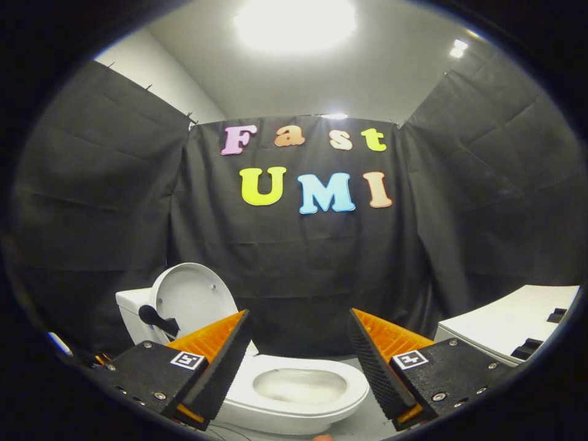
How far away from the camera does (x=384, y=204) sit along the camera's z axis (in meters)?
1.26

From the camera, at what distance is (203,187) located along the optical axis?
128.9 cm

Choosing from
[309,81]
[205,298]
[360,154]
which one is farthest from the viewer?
[309,81]

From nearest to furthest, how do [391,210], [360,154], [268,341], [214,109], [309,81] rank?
[268,341]
[391,210]
[360,154]
[309,81]
[214,109]

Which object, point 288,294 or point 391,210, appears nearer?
point 288,294

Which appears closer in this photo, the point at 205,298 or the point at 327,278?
the point at 205,298

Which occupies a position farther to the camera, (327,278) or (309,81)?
(309,81)

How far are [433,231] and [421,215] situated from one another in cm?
15.6

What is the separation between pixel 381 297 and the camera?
1.07 metres

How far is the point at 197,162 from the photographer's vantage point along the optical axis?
1352 mm

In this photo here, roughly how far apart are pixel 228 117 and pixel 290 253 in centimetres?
322.1

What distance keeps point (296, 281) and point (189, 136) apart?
1621 mm

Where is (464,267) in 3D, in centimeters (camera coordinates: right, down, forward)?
(85.1, 26.4, 70.8)

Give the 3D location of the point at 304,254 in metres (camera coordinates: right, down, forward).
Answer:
(0.062, 0.228, 1.161)

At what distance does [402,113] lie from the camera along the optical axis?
228.7 centimetres

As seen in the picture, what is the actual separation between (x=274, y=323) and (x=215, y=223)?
785 mm

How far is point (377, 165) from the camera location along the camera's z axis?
137.8 centimetres

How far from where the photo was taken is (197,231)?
46.40 inches

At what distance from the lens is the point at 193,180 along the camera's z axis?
1.28m

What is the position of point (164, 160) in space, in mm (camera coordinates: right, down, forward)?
(-976, -526, 1216)

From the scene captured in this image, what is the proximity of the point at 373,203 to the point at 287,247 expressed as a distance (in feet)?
2.15

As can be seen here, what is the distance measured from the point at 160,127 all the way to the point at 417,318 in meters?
2.42

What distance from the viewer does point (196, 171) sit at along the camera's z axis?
131.7cm
